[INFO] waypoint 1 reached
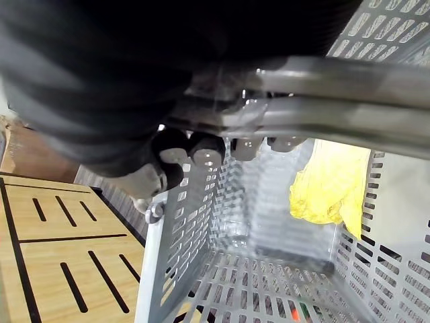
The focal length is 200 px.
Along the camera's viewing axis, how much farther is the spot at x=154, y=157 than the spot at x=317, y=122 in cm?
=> Depth difference is 2.1 cm.
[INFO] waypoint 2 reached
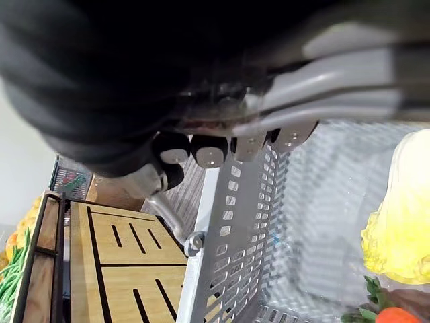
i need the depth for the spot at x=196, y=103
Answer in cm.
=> Around 6.9 cm.
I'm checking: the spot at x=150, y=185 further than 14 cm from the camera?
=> no
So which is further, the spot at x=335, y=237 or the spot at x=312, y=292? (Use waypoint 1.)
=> It would be the spot at x=335, y=237.
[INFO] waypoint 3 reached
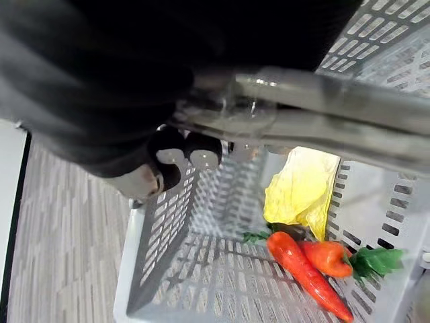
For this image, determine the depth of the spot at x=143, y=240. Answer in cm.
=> 18.5 cm.
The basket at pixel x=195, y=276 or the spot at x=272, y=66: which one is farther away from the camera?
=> The farther one is the basket at pixel x=195, y=276.
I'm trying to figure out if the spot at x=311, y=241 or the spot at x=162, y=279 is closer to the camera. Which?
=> The spot at x=162, y=279 is the nearer one.
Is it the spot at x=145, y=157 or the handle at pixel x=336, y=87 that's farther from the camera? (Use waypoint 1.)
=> Looks like the spot at x=145, y=157.
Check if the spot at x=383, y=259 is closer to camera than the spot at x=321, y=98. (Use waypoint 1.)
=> no
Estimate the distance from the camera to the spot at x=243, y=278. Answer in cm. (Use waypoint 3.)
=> Approximately 26.1 cm.
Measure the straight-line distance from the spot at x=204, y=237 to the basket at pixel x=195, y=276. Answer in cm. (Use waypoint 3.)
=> ~9.4 cm
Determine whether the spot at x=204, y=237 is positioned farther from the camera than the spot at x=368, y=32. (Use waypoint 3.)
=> yes
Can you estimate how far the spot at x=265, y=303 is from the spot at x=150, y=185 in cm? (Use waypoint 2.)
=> It comes to 28.1 cm.
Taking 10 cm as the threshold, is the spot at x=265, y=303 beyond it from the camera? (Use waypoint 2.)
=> yes
